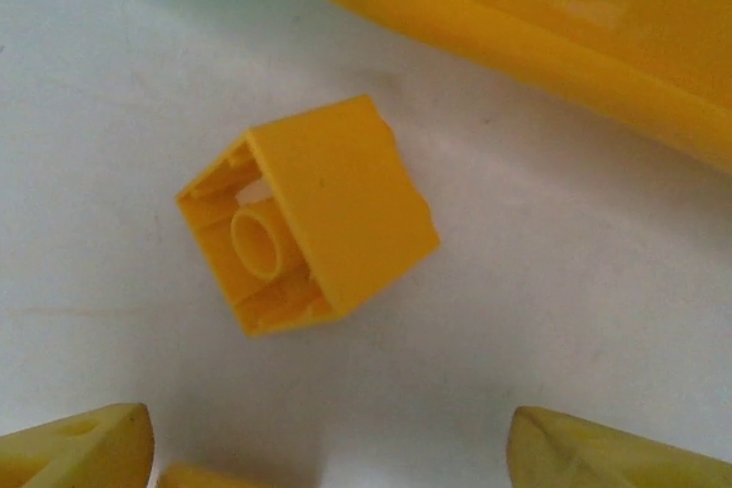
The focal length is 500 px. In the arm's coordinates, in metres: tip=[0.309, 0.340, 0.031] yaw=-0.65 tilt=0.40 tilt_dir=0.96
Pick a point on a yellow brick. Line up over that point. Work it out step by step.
Yellow brick: pixel (309, 215)
Going straight down, the gripper lands at: (332, 403)
Gap right in the image ~ -0.004 m
Gap up in the image ~ 0.041 m
Image right, in the arm's axes = (cos(yaw), sin(yaw)) = (cos(-0.65), sin(-0.65)) = (0.796, -0.605)
Image up, in the arm's axes = (-sin(yaw), cos(yaw)) = (0.605, 0.796)
Move = gap right * image right + gap up * image up = -0.004 * (0.796, -0.605) + 0.041 * (0.605, 0.796) = (0.022, 0.035) m
Target = tip + move = (0.309, 0.340) + (0.022, 0.035) = (0.331, 0.375) m
Distance to move = sqrt(0.022**2 + 0.035**2) = 0.041 m
Lined up before moving (within 0.02 m)? 0.041 >= 0.02, so no
